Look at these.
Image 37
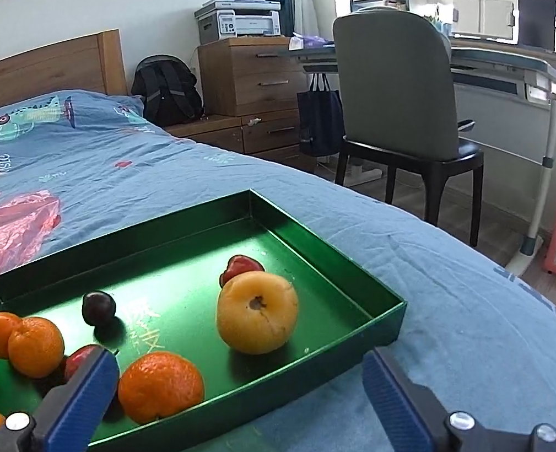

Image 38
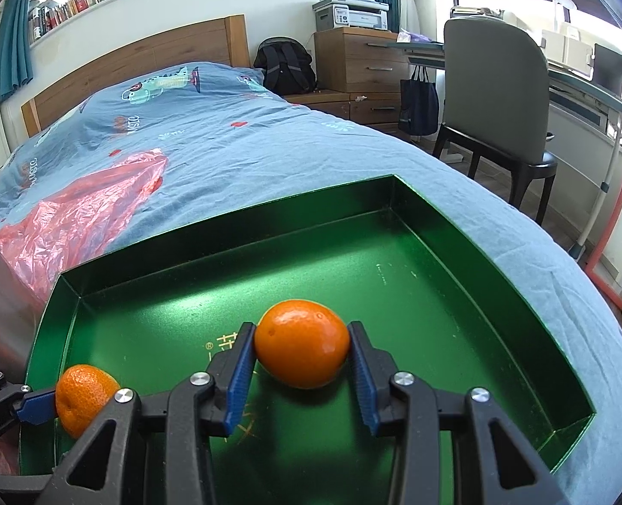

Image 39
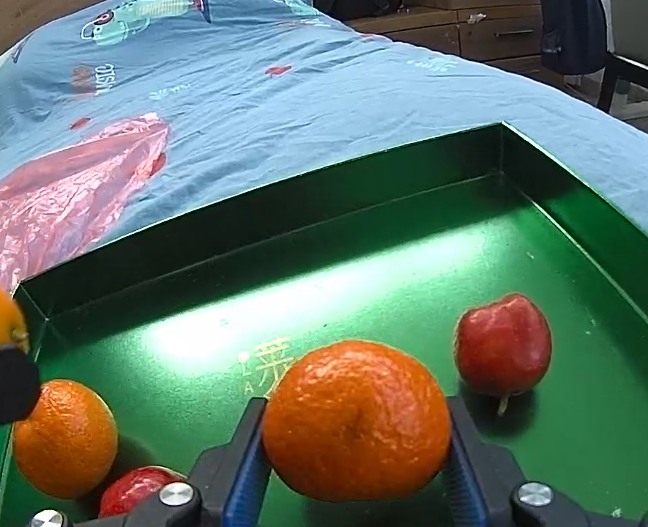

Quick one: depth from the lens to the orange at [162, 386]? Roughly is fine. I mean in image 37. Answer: Estimated at 144 mm.
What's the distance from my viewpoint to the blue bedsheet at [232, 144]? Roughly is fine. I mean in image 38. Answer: About 401 mm.
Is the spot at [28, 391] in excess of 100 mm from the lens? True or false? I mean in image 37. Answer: true
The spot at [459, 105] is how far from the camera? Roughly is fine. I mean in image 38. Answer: Looks like 714 mm.
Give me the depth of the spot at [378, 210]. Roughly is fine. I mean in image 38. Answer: 212 mm or so.
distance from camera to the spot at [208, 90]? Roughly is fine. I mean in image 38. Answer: The spot at [208, 90] sits about 925 mm away.
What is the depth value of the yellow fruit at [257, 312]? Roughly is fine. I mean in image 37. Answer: 192 mm, roughly.
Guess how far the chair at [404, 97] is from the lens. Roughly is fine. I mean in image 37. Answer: I'd say 891 mm.
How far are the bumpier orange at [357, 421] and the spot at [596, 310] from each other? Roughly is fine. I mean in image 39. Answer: It comes to 123 mm.
